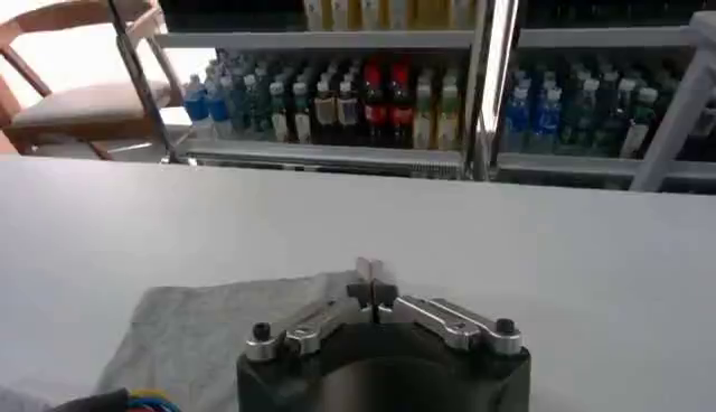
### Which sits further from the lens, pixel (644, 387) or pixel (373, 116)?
Pixel (373, 116).

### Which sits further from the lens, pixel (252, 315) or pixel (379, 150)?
Pixel (379, 150).

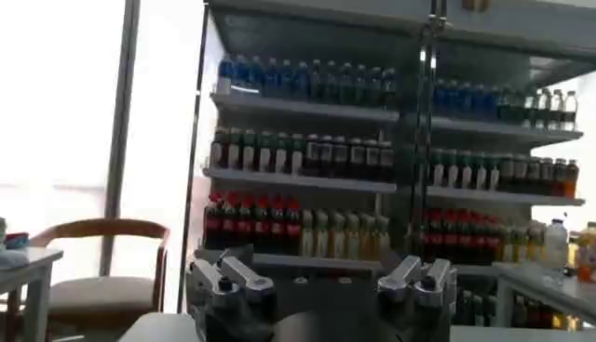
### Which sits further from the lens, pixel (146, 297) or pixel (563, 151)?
Pixel (563, 151).

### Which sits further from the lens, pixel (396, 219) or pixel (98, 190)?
Pixel (98, 190).

